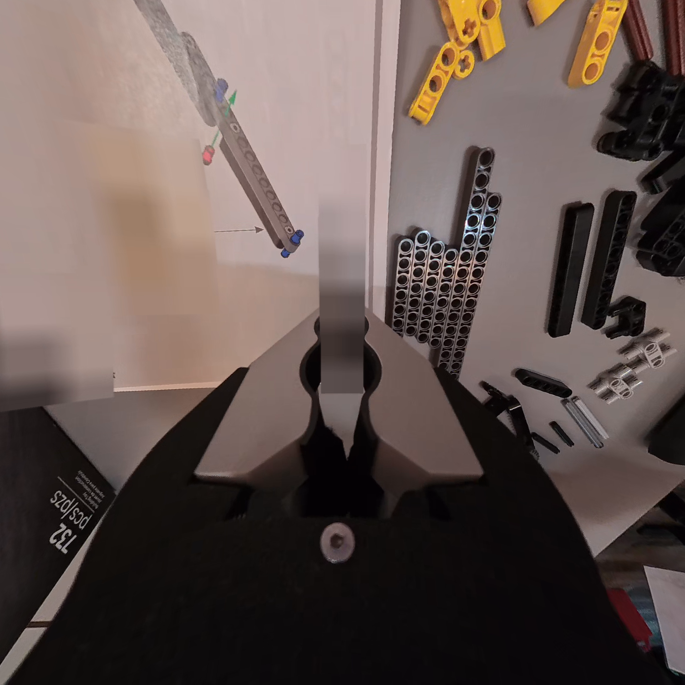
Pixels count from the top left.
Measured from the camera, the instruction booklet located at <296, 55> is 10.0 cm away.
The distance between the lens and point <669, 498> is 50.2 cm.
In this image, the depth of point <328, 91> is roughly 10.6 cm.
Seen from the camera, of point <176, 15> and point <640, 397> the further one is point <640, 397>.
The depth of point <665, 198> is 13.4 cm.
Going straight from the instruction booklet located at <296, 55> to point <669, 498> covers 80.4 cm.
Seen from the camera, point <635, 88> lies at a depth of 11.0 cm.
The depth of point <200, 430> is 7.4 cm.
